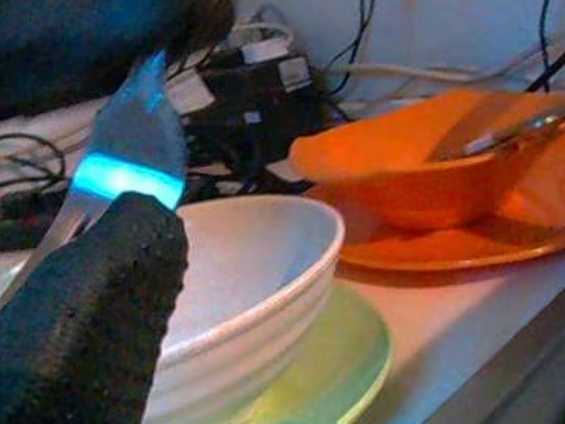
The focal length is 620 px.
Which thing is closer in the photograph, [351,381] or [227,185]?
[351,381]

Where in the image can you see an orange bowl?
[432, 178]

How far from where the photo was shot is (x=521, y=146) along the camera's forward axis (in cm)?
31.7

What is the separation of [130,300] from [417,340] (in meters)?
0.219

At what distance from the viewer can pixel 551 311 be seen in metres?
0.268

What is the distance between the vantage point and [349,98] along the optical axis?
69.4 centimetres

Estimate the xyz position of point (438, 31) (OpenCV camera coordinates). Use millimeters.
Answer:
(149, -174, 563)

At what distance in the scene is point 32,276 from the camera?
0.251 feet

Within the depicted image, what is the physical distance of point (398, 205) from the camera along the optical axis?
1.174 ft

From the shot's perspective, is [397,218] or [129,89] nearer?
[129,89]

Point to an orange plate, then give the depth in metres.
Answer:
(545, 227), 0.340 metres

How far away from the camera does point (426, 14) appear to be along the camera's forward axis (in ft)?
1.869

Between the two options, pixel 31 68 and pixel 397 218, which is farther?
pixel 397 218

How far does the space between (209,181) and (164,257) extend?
475mm

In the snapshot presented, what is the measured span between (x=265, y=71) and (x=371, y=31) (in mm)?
123

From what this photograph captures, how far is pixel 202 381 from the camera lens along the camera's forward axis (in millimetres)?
193

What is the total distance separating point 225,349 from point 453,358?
0.115 metres

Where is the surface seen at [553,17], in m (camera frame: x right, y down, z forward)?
(0.216, -0.156, 0.459)

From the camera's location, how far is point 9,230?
60.9cm
